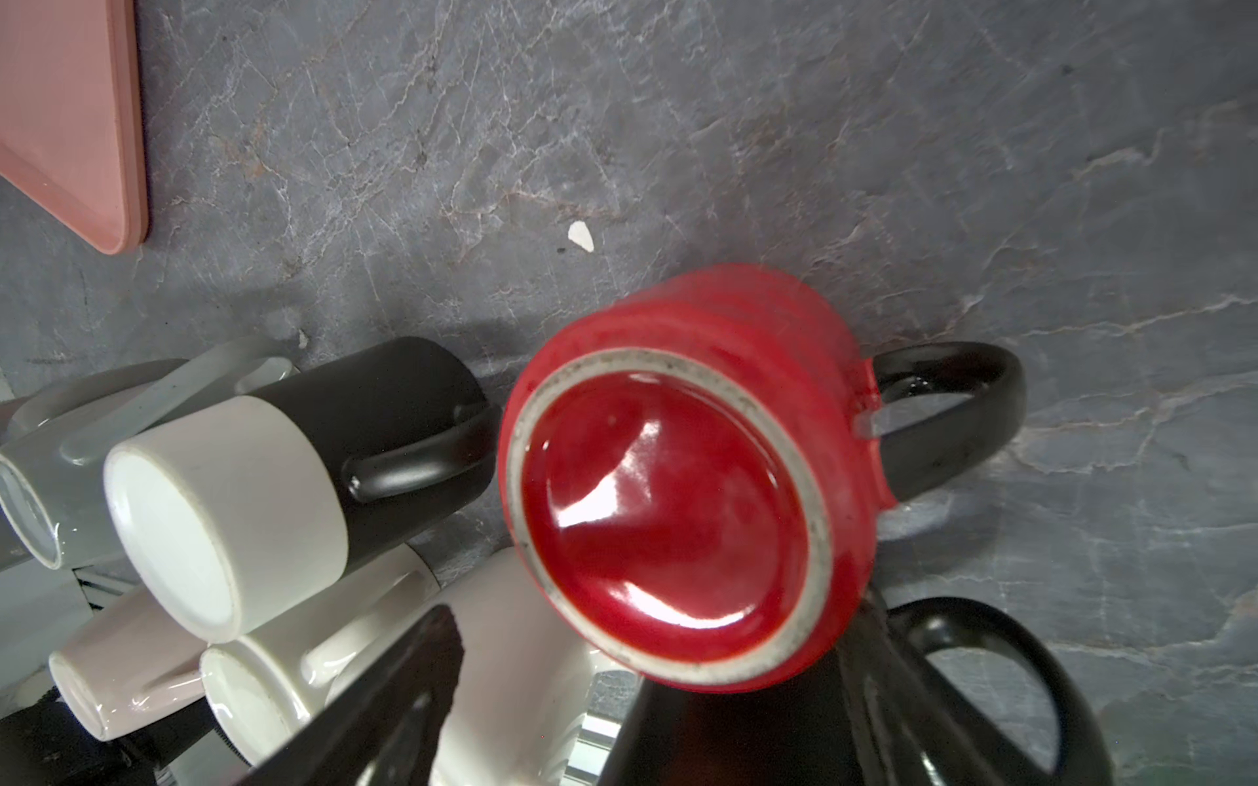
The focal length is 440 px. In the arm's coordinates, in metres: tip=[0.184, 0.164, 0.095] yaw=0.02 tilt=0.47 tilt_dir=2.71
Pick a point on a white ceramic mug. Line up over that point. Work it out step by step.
White ceramic mug: pixel (268, 675)
Spot straight below the gripper: (645, 622)
Offset right in the image ≈ -0.183 m
Offset up in the image ≈ -0.097 m
Image right, in the arm's axes = (cos(yaw), sin(yaw)) = (cos(0.02), sin(0.02)) = (1.000, 0.020)
Image up, in the arm's axes = (-sin(yaw), cos(yaw)) = (-0.020, 1.000)
Move = offset right · image right + offset up · image up = -0.183 · (1.000, 0.020) + (-0.097) · (-0.020, 1.000) = (-0.181, -0.101) m
Target = tip + move = (0.184, 0.164) + (-0.181, -0.101) = (0.003, 0.063) m
Length of the move = √((-0.181)² + (-0.101)²) = 0.207 m
Lined up before the move (within 0.02 m)? 0.207 ≥ 0.02, so no
